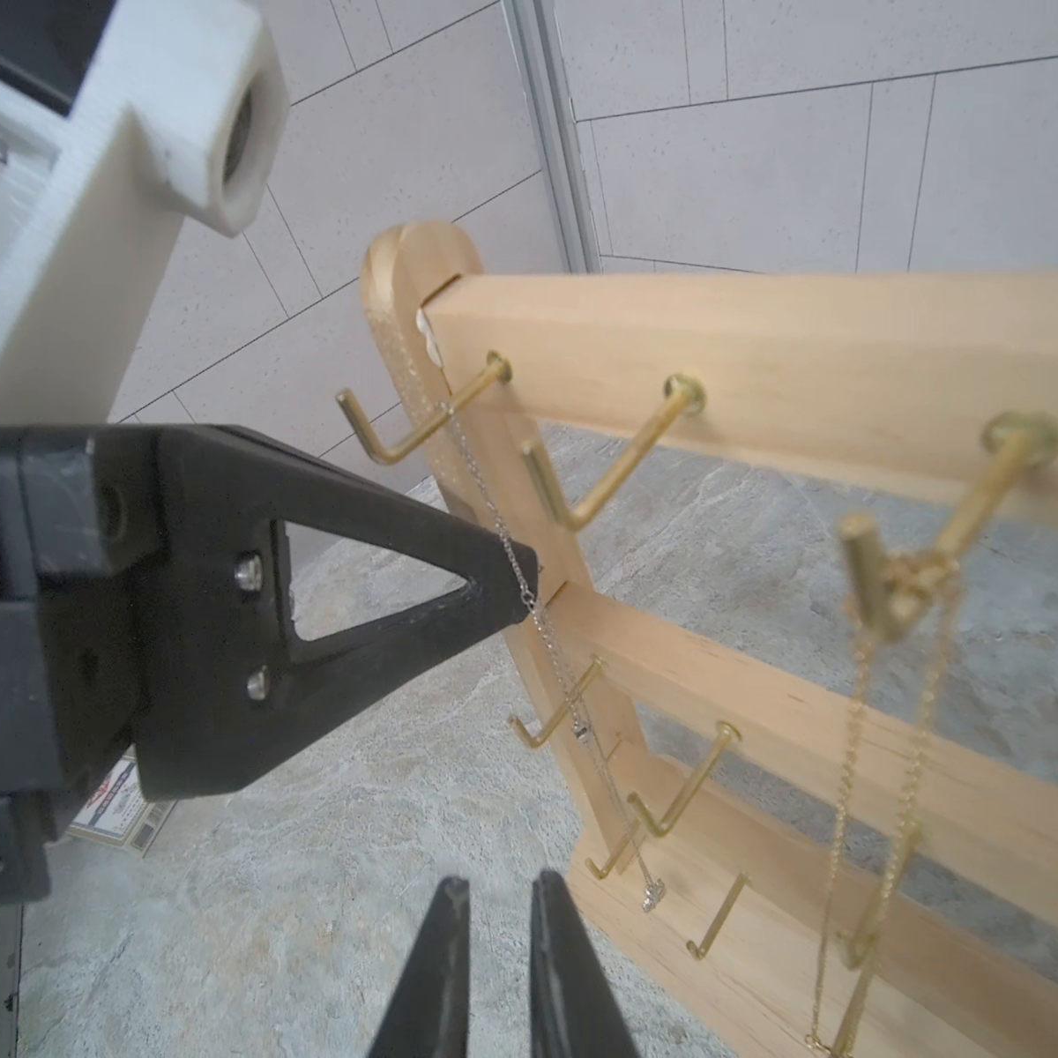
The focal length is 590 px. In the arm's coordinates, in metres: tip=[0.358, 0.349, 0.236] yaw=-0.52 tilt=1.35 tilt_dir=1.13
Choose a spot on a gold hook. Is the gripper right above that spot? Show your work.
Gold hook: at (684, 394)
Spot straight below the gripper: below the image
Gap right in the image: about 0.045 m
Gap up in the image: about 0.043 m
Image right, in the arm's axes = (cos(yaw), sin(yaw)) = (cos(-0.52), sin(-0.52)) = (0.868, -0.497)
Image up, in the arm's axes = (-sin(yaw), cos(yaw)) = (0.497, 0.868)
Move = gap right * image right + gap up * image up = 0.045 * (0.868, -0.497) + 0.043 * (0.497, 0.868) = (0.060, 0.015) m
Goal = tip + move = (0.358, 0.349) + (0.060, 0.015) = (0.418, 0.364) m
Distance to move = sqrt(0.060^2 + 0.015^2) = 0.062 m
Lined up (within 0.02 m)? 0.062 >= 0.02, so no
